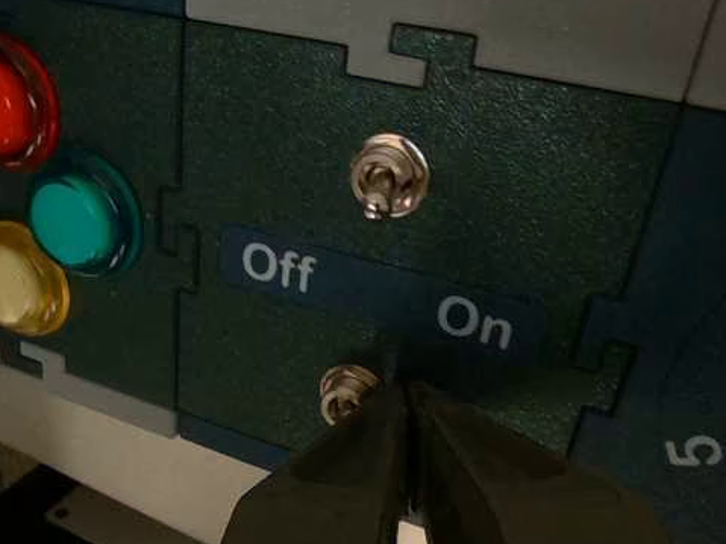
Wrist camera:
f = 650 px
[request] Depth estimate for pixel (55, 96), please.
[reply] 155 mm
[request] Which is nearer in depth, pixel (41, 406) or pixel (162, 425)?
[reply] pixel (162, 425)
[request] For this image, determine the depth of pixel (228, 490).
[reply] 301 mm
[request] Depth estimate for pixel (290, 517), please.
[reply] 78 mm
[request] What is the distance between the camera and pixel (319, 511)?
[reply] 80 mm
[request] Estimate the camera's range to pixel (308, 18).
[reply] 129 mm
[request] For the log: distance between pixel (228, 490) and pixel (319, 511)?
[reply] 240 mm
